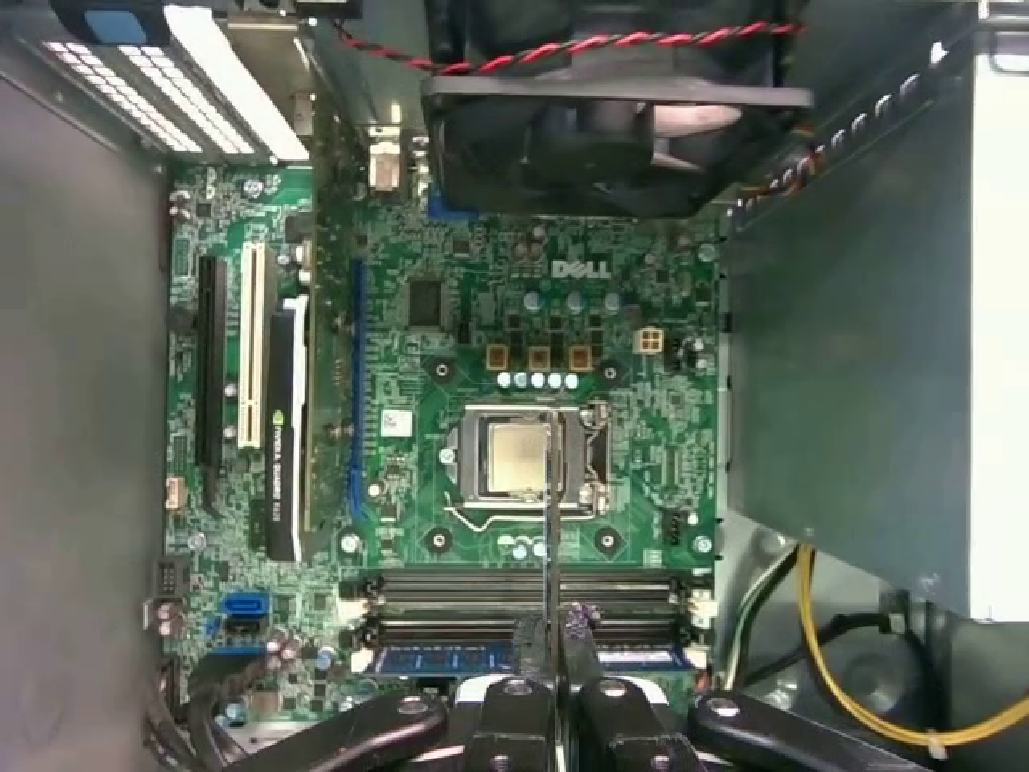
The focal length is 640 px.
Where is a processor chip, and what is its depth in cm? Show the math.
Pixel: (516, 467)
Edge pixels: (517, 423), (517, 491)
Size in the image = 491 - 423 = 68 px
Real size ≈ 2.9 cm
Depth = focal length · real size / size in the image = 640 · 2.9 / 68 = 27.3 cm
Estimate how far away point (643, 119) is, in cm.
17.6
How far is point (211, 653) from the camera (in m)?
0.268
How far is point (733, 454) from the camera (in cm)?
29.4
